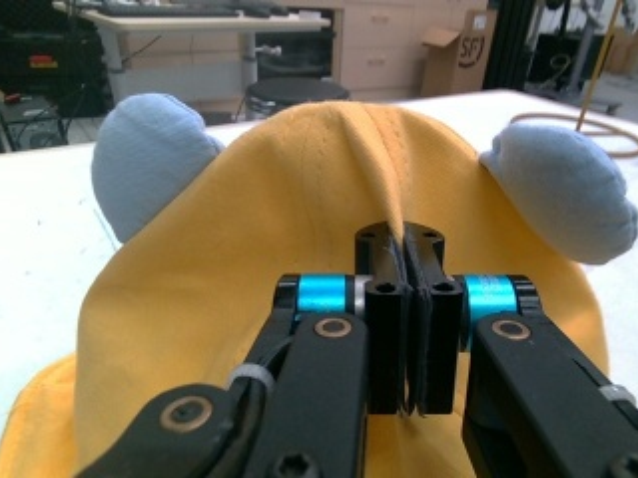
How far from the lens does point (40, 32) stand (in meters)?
2.323

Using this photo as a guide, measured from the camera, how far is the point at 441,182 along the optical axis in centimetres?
17.3

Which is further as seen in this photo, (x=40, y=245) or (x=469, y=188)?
(x=40, y=245)

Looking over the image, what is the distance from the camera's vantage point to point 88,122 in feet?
8.094

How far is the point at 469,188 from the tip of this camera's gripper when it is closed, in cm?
7.9

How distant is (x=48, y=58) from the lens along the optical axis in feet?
7.655

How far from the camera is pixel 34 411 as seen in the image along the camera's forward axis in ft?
0.557

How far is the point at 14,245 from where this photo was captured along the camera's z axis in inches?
10.81

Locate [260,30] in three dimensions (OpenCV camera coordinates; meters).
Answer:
(-0.196, -0.703, 1.474)

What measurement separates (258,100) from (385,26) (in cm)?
206.7

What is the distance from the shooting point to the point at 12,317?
220 mm

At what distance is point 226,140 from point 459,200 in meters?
0.334

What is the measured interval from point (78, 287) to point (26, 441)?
0.096 m

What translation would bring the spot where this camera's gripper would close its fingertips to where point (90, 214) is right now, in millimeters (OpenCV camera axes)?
(-175, -25, 198)

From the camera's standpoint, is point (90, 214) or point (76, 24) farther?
point (76, 24)

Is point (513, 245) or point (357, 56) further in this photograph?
point (357, 56)

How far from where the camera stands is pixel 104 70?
2463 mm

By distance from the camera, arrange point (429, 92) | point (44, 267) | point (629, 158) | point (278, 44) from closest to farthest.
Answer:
point (44, 267) → point (629, 158) → point (278, 44) → point (429, 92)

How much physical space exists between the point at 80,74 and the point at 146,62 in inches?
16.88

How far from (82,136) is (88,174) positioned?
7.256 feet

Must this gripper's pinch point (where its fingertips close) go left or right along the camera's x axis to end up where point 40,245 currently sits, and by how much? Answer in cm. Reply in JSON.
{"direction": "left", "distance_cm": 18.7}

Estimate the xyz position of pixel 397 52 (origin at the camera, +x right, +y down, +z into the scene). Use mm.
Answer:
(562, -1327, 3039)

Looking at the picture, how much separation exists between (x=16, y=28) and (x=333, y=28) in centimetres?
171.7

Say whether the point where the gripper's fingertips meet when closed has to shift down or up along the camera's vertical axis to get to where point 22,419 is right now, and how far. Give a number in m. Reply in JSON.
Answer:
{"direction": "down", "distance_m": 0.059}

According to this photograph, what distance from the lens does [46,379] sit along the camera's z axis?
0.182 metres

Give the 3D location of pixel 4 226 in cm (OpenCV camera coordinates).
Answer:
(-20.2, -0.8, 29.4)

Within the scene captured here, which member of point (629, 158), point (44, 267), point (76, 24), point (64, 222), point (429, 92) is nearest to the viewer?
point (44, 267)
